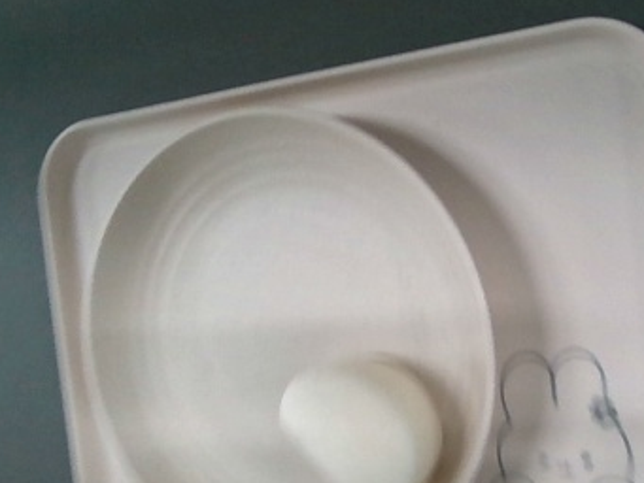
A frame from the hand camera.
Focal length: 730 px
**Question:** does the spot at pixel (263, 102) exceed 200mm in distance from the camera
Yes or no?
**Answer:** Yes

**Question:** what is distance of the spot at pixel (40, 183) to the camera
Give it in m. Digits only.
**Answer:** 0.388

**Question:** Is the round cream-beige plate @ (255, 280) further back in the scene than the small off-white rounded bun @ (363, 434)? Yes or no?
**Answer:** Yes

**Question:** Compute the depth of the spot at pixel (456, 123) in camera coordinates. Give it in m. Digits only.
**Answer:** 0.286

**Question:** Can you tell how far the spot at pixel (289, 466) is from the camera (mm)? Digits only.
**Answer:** 327

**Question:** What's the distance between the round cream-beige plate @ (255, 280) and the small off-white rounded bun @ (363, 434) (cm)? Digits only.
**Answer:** 9.2

